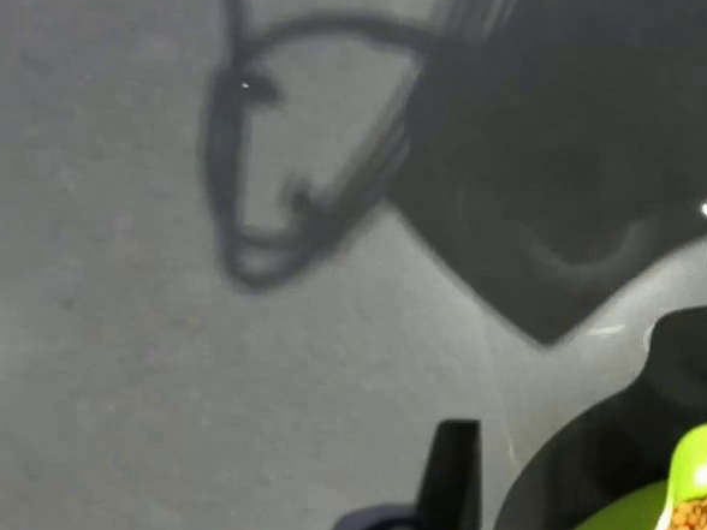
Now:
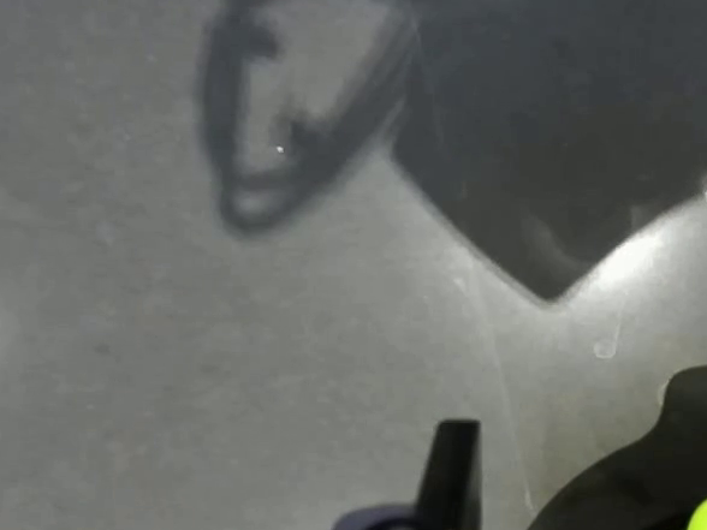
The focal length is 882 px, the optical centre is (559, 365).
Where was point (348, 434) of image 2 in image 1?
[323, 388]
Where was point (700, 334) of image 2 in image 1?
[686, 274]
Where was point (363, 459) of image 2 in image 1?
[340, 415]
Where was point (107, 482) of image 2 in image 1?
[75, 444]
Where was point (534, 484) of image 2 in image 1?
[517, 438]
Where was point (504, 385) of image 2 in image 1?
[484, 332]
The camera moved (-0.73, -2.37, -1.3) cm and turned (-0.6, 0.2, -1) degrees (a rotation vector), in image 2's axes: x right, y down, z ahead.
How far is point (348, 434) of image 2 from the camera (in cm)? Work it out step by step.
Match in image 1: (323, 388)
Lens distortion: small
With the camera's turn undone = (323, 388) rotated by (0.6, -0.2, 1) degrees = (319, 375)
Parallax in y = 375 - 434 = -59 px
Pixels from centre = 375 - 365 = 10 px
Depth = (focal length × move down - pixels from centre × move ahead) / parallax = (882 × (-2.37) - 10 × (-1.3)) / (-59) = (-2090.34 - (-13)) / (-59) = -2077.34 / (-59) = 35.2 cm
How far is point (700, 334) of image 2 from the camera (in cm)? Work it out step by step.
Match in image 1: (686, 274)
Lens distortion: small
With the camera's turn undone = (686, 274) rotated by (0.6, -0.2, 1) degrees = (685, 267)
Parallax in y = 267 - 334 = -67 px
Pixels from centre = 267 - 365 = -98 px
Depth = (focal length × move down - pixels from centre × move ahead) / parallax = (882 × (-2.37) - (-98) × (-1.3)) / (-67) = (-2090.34 - 127.4) / (-67) = -2217.74 / (-67) = 33.1 cm
